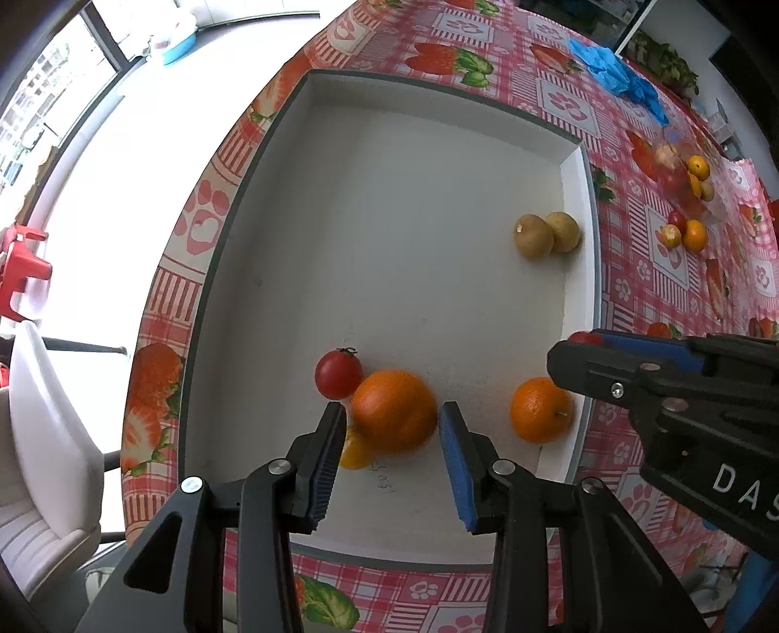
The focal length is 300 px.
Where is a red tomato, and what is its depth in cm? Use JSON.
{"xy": [339, 370], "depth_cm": 14.3}
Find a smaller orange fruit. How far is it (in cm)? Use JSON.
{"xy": [542, 407], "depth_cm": 14.0}
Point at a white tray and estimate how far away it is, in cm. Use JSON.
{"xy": [380, 203], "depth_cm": 17.7}
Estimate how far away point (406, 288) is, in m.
0.171
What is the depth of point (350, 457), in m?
0.140
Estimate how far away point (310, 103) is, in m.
0.173
